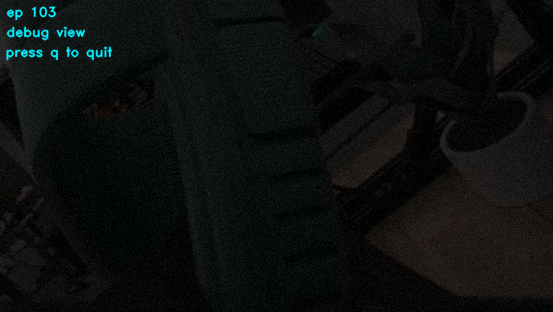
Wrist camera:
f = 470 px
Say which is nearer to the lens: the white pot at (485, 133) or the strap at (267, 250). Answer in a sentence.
Between the white pot at (485, 133) and the strap at (267, 250), the one closer to the camera is the strap.
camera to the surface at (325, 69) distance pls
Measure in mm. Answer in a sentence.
The surface at (325, 69) sits 962 mm from the camera.
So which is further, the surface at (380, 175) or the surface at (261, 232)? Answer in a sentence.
Out of the surface at (380, 175) and the surface at (261, 232), the one further from the camera is the surface at (380, 175).
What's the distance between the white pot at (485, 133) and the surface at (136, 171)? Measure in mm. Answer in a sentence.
The distance from the white pot at (485, 133) to the surface at (136, 171) is 439 mm.
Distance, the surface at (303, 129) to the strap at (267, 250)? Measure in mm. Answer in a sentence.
The real-world distance between the surface at (303, 129) and the strap at (267, 250) is approximately 19 mm.
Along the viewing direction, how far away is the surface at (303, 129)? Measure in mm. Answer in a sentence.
Along the camera's viewing axis, the surface at (303, 129) is 74 mm out.
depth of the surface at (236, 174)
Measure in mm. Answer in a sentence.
Measured from the camera, the surface at (236, 174) is 69 mm away.
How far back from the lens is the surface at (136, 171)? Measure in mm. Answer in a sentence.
From the lens, the surface at (136, 171) is about 157 mm away.
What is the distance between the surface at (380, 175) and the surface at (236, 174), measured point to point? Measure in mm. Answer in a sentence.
The surface at (380, 175) and the surface at (236, 174) are 608 mm apart.
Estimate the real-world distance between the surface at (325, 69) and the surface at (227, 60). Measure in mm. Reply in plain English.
Straight-line distance, the surface at (325, 69) to the surface at (227, 60): 907 mm.
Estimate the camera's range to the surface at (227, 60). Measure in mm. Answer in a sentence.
The camera sees the surface at (227, 60) at a depth of 75 mm.
